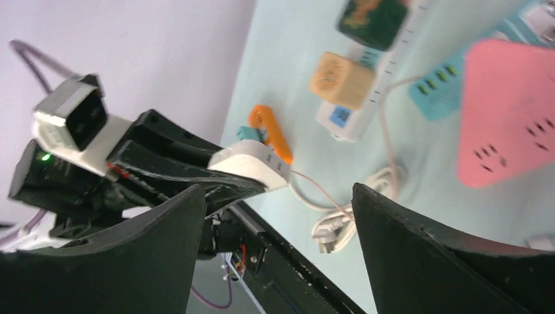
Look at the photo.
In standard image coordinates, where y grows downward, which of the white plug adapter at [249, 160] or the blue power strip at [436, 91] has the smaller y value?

the blue power strip

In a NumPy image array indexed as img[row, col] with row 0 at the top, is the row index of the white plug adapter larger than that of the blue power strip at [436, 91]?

yes

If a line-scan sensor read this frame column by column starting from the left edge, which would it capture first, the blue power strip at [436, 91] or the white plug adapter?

the white plug adapter

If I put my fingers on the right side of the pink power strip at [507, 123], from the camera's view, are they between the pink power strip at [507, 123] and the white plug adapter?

no

